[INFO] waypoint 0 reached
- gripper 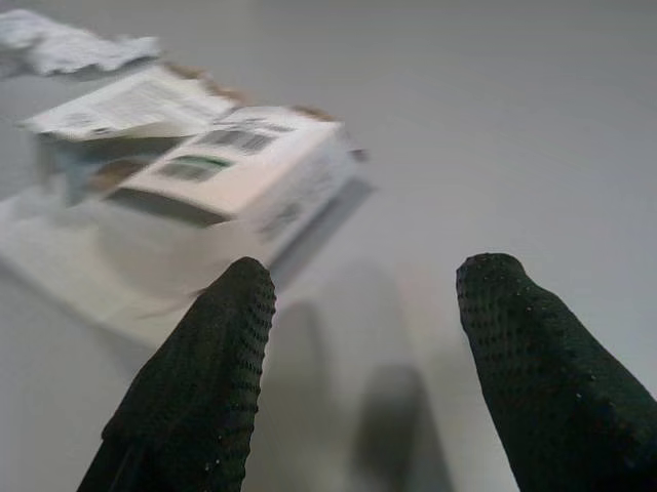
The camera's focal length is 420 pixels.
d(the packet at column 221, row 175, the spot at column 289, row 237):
3.2 cm
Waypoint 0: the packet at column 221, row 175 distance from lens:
13.9 cm
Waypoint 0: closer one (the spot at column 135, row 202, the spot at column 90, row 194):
the spot at column 135, row 202
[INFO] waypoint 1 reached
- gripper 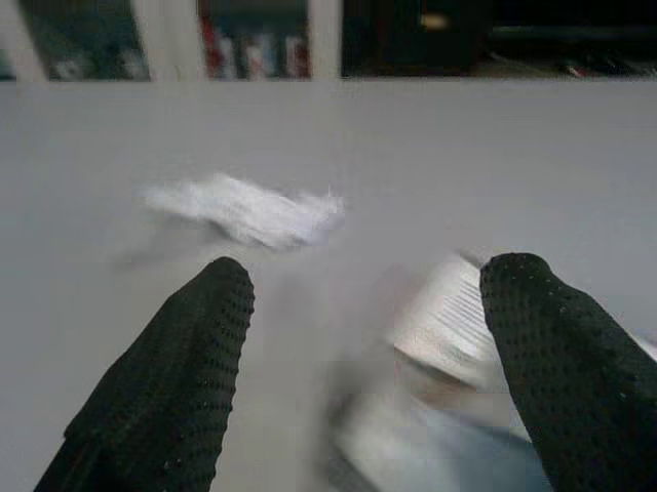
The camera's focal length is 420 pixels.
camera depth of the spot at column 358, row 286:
22.0 cm
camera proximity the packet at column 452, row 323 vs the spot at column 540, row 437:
the spot at column 540, row 437
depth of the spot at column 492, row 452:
14.7 cm
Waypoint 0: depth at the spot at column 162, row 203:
13.3 cm
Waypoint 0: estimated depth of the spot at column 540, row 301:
7.3 cm
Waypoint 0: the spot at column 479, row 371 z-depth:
9.7 cm
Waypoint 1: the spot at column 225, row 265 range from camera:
9.5 cm
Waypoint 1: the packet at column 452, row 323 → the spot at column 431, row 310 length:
0.9 cm
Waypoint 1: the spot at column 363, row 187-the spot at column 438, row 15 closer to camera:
the spot at column 363, row 187
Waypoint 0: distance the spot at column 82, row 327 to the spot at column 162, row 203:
4.6 cm
